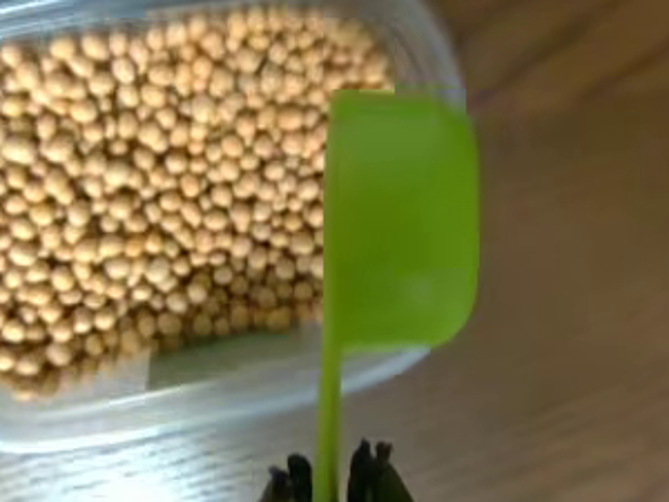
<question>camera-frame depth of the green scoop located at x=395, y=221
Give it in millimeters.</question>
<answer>About 107 millimeters.</answer>
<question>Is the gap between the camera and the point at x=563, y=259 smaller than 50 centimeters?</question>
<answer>yep</answer>
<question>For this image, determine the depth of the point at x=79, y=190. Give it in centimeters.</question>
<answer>19.8 centimeters, roughly.</answer>
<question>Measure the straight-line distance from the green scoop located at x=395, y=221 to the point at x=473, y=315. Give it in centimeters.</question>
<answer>Approximately 18.3 centimeters.</answer>
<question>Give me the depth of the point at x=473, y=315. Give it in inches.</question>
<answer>Somewhere near 11.1 inches.</answer>
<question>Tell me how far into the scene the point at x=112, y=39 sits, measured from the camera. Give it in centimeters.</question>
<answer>Somewhere near 19.0 centimeters.</answer>
